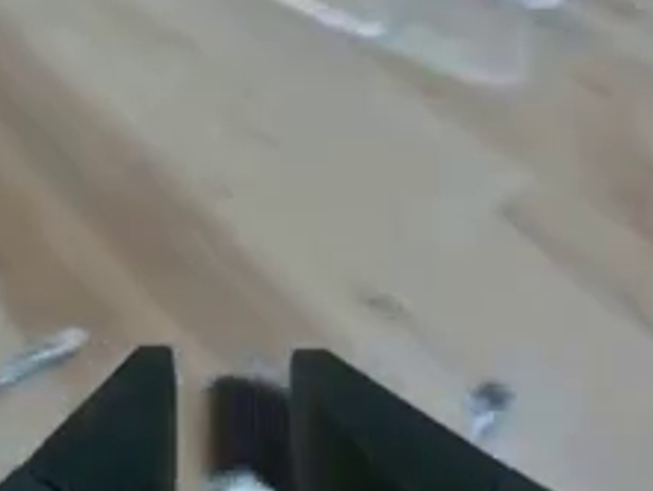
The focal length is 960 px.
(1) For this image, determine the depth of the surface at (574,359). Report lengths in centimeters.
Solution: I'd say 32.3cm.
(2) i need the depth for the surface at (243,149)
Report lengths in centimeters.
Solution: 36.7cm, roughly.
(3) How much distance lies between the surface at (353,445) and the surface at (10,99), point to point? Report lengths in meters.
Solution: About 0.340m, straight-line.
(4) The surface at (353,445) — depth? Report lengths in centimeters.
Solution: I'd estimate 8.3cm.
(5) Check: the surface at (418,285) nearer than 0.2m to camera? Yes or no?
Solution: no
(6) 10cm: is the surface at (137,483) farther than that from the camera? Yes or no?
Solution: no
